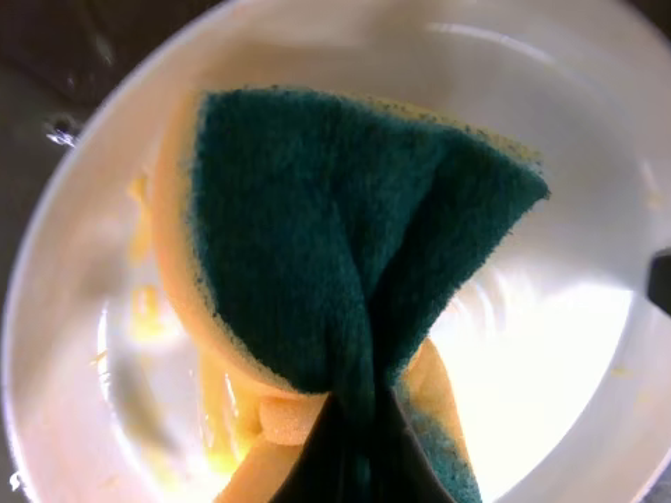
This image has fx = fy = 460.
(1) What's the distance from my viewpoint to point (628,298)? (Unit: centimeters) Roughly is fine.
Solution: Roughly 15 centimeters
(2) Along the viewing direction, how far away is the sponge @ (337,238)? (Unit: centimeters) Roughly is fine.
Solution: Roughly 9 centimeters
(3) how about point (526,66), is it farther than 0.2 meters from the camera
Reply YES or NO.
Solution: NO
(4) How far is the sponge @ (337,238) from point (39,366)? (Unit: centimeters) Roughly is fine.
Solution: Roughly 8 centimeters
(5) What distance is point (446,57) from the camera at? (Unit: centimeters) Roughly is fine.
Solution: Roughly 11 centimeters
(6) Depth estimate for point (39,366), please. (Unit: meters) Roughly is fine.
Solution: Roughly 0.11 meters
